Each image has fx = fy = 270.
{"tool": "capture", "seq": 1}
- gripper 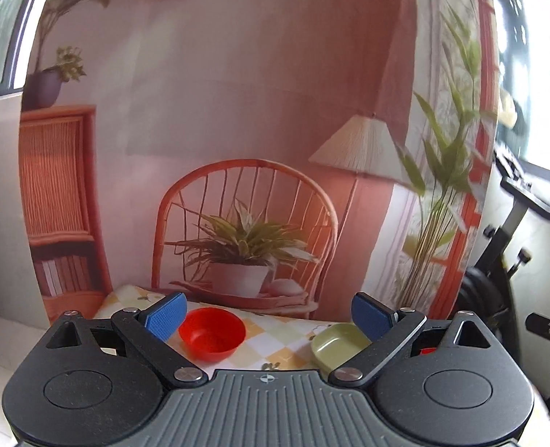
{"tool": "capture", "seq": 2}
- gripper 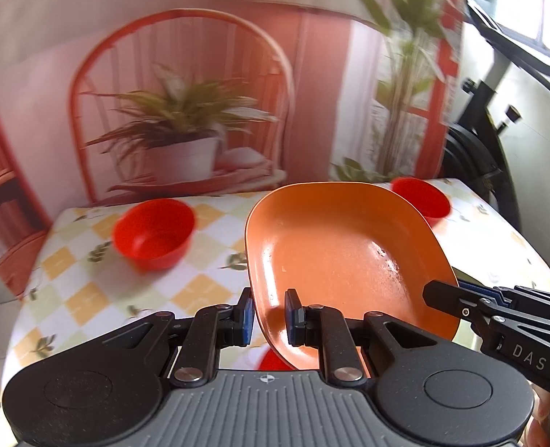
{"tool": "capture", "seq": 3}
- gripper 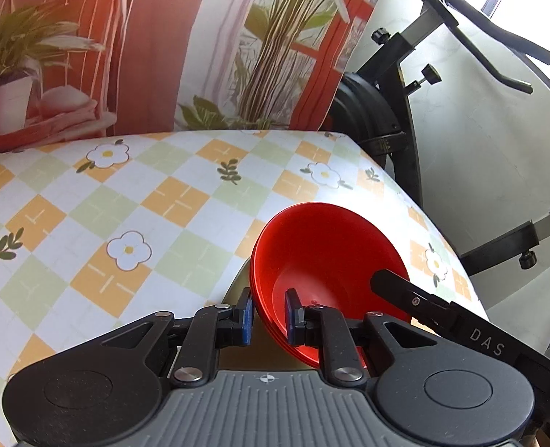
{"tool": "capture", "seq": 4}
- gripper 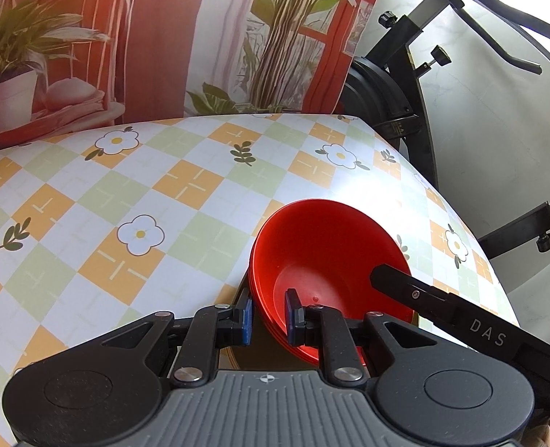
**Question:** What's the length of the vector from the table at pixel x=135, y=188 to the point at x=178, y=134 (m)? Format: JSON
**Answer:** {"result_m": 0.107}

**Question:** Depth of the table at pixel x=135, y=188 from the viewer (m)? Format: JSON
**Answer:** {"result_m": 0.246}

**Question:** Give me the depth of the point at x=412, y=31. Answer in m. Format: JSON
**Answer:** {"result_m": 0.495}

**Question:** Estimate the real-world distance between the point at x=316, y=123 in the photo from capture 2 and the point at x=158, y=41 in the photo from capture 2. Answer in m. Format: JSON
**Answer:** {"result_m": 0.356}

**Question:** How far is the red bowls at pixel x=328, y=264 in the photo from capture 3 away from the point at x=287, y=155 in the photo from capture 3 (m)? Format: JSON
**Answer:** {"result_m": 0.244}

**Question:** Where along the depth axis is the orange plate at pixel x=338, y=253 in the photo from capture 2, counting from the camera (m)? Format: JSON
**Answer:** {"result_m": 0.190}

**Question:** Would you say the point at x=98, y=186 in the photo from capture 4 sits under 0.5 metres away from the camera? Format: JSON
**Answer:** {"result": true}

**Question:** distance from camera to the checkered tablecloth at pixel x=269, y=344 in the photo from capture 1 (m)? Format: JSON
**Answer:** {"result_m": 0.484}

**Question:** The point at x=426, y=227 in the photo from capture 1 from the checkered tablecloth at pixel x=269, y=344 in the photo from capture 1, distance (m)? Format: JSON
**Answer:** {"result_m": 0.512}

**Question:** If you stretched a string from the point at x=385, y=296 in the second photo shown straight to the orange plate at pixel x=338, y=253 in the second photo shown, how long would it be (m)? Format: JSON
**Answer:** {"result_m": 0.046}

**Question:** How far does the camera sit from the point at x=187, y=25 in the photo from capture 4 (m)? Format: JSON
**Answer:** {"result_m": 0.331}

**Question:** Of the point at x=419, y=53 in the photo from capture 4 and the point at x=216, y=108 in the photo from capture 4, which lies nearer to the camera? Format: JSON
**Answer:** {"result": "point at x=216, y=108 in the photo from capture 4"}

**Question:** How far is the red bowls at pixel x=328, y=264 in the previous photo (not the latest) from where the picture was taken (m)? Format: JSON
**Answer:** {"result_m": 0.208}

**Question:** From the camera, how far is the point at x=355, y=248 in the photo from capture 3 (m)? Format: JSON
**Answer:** {"result_m": 0.199}

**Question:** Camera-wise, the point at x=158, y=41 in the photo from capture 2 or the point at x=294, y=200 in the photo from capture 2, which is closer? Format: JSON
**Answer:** {"result": "point at x=294, y=200 in the photo from capture 2"}

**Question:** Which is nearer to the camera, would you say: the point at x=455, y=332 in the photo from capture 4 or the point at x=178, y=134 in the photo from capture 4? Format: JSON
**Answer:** {"result": "point at x=455, y=332 in the photo from capture 4"}

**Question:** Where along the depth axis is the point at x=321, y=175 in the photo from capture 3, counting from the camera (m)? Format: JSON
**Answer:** {"result_m": 0.406}

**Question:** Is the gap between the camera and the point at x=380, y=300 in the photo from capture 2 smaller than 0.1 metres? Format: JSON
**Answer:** {"result": false}

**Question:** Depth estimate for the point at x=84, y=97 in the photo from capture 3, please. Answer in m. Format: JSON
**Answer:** {"result_m": 0.322}

